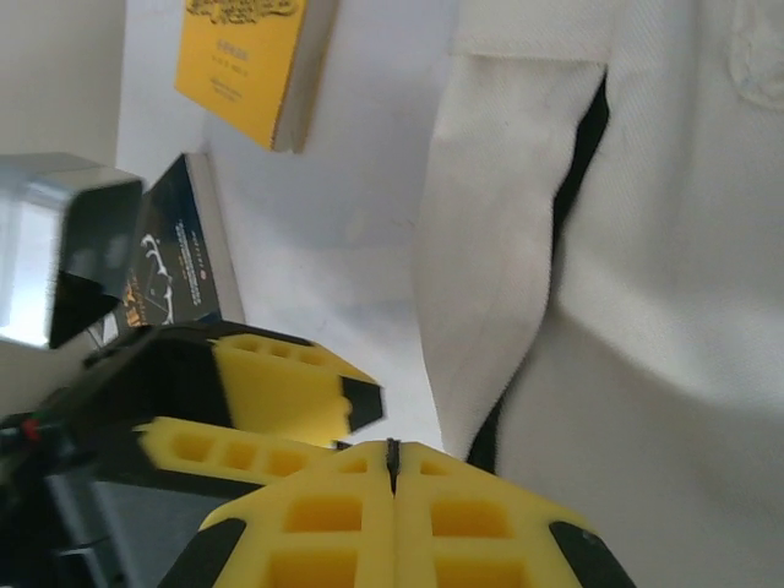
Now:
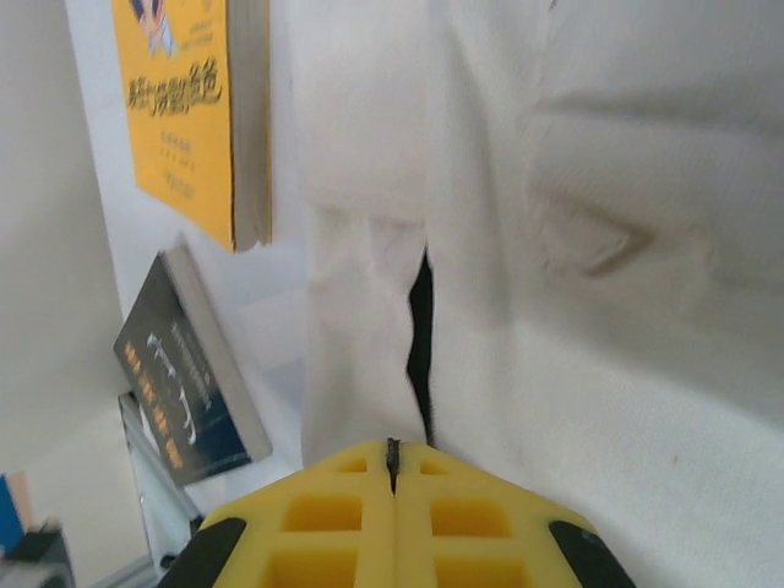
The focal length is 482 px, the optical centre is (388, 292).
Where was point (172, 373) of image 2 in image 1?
[163, 271]
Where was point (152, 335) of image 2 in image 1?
[149, 235]
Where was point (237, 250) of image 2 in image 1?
[273, 148]
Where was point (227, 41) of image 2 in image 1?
out of view
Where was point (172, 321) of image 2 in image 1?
[177, 219]
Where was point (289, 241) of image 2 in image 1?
[321, 152]
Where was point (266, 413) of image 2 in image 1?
[254, 313]
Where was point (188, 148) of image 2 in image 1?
[245, 56]
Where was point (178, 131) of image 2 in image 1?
[238, 40]
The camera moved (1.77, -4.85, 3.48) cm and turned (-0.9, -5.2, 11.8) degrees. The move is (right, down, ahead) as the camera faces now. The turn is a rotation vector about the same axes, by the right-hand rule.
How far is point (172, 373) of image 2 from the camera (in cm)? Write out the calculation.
Same point in image 1: (163, 271)
Lens distortion: small
With the camera's turn undone = (163, 271) rotated by (0.9, 5.2, -11.8) degrees = (214, 305)
Disparity in y = 305 − 373 = -68 px
Pixels from centre = 305 − 292 = 13 px
Depth = (focal length × move down − pixels from centre × move ahead) ÷ disparity = (482 × (-4.85) − 13 × 3.48) ÷ (-68) = (-2337.7 − 45.24) ÷ (-68) = -2382.94 ÷ (-68) = 35.0 cm
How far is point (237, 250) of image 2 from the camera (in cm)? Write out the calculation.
Same point in image 1: (273, 148)
Lens distortion: small
With the camera's turn undone = (273, 148) rotated by (0.9, 5.2, -11.8) degrees = (291, 164)
Disparity in y = 164 − 250 = -86 px
Pixels from centre = 164 − 292 = -128 px
Depth = (focal length × move down − pixels from centre × move ahead) ÷ disparity = (482 × (-4.85) − (-128) × 3.48) ÷ (-86) = (-2337.7 − (-445.44)) ÷ (-86) = -1892.26 ÷ (-86) = 22.0 cm
